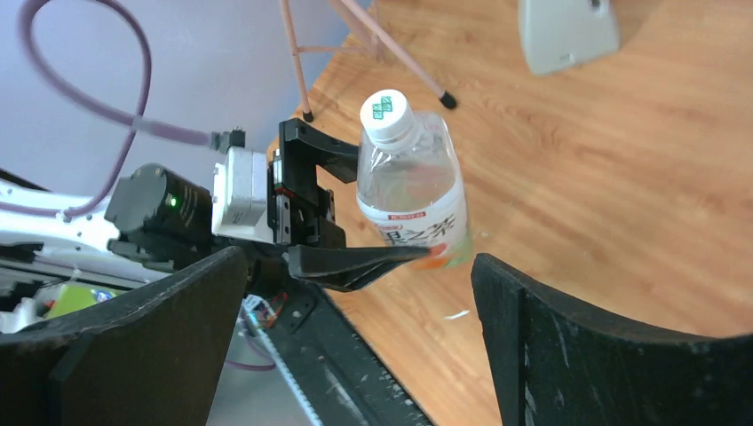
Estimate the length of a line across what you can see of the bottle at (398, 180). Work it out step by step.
Physical size ≈ 7.1 cm
Edge pixels: (357, 187), (460, 171)
Size in the image = √((460 - 357)² + (187 - 171)²) = 104 px
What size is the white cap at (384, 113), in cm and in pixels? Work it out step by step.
Physical size ≈ 3.5 cm
Edge pixels: (374, 93), (402, 148)
Size in the image = √((402 - 374)² + (148 - 93)²) = 62 px
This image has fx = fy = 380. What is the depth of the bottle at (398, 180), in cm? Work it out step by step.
Depth = focal length · physical size / size in the image = 380 · 7.1 / 104 = 25.9 cm
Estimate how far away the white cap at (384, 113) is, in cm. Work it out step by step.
Depth = focal length · physical size / size in the image = 380 · 3.5 / 62 = 21.5 cm
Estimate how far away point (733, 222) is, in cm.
35.2
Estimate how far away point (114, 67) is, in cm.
62.0
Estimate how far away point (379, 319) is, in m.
0.525
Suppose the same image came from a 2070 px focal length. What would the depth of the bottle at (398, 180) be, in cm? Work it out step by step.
Depth = focal length · physical size / size in the image = 2070 · 7.1 / 104 = 141.3 cm
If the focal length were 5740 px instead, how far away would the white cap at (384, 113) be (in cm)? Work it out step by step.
Depth = focal length · physical size / size in the image = 5740 · 3.5 / 62 = 324.0 cm
